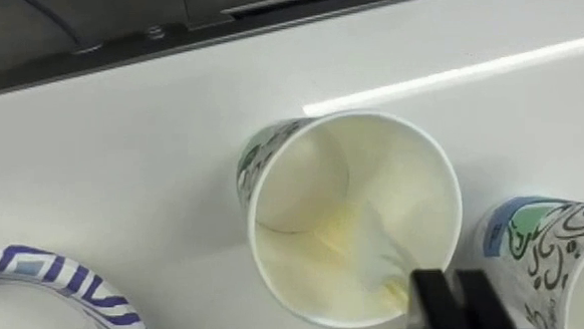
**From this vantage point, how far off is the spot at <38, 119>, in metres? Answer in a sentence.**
Measured from the camera, the spot at <38, 119> is 0.360 metres away.

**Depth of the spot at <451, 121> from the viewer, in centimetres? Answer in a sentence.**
The range from the camera to the spot at <451, 121> is 41.0 centimetres.

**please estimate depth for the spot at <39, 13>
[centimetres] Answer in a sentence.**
The distance between the lens and the spot at <39, 13> is 113.3 centimetres.

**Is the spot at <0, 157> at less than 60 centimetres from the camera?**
yep

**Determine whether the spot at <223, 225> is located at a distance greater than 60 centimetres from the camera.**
nope

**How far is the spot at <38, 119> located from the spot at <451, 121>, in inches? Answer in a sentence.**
Taking depth into account, the spot at <38, 119> and the spot at <451, 121> are 8.5 inches apart.

